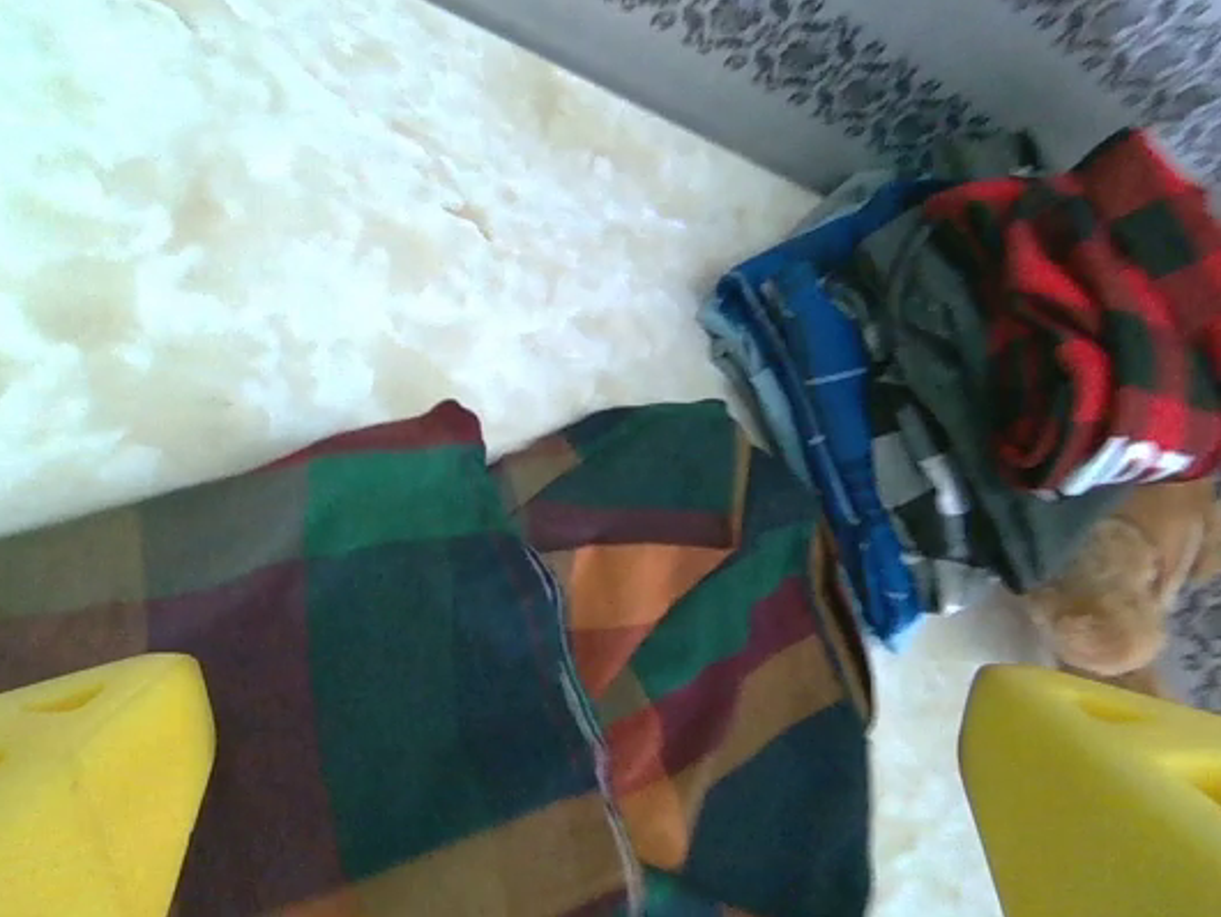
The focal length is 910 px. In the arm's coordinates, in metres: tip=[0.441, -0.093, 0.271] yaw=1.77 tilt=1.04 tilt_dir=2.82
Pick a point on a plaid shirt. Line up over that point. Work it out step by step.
Plaid shirt: at (1139, 337)
Going straight down, the gripper lands at: (47, 722)
Error right in the image: about 0.378 m
Error up in the image: about 0.174 m
Image right, in the arm's axes = (cos(yaw), sin(yaw)) = (cos(1.77), sin(1.77)) = (-0.198, 0.980)
Image up, in the arm's axes = (-sin(yaw), cos(yaw)) = (-0.980, -0.198)
Move = error right * image right + error up * image up = 0.378 * (-0.198, 0.980) + 0.174 * (-0.980, -0.198) = (-0.245, 0.336) m
Goal = tip + move = (0.441, -0.093) + (-0.245, 0.336) = (0.196, 0.243) m
Length of the move = sqrt((-0.245)^2 + 0.336^2) = 0.416 m
Lined up already (within 0.02 m)? 0.416 >= 0.02, so no
